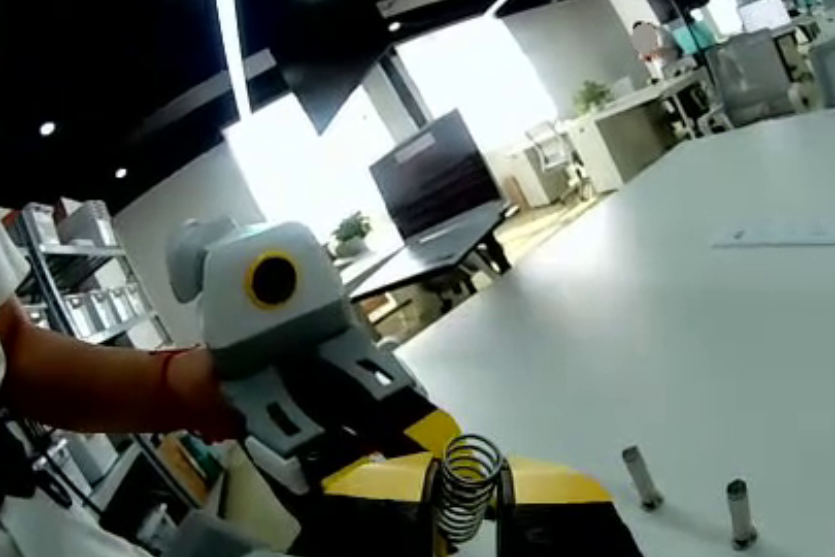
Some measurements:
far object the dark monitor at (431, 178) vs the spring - the dark monitor
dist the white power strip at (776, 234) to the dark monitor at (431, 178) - 765 mm
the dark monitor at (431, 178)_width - 220 mm
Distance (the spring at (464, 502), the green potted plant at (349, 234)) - 3259 mm
